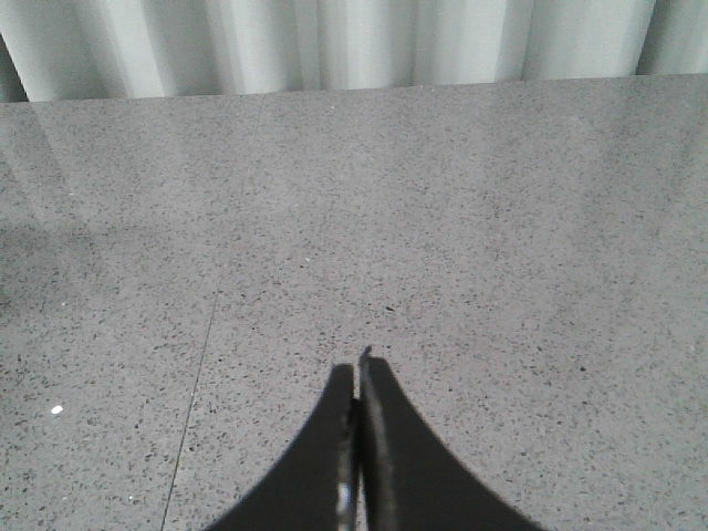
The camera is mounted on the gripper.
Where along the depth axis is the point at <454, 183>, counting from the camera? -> The depth is 0.492 m.
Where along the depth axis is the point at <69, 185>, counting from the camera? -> The depth is 0.506 m.
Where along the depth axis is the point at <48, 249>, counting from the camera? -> The depth is 0.437 m.
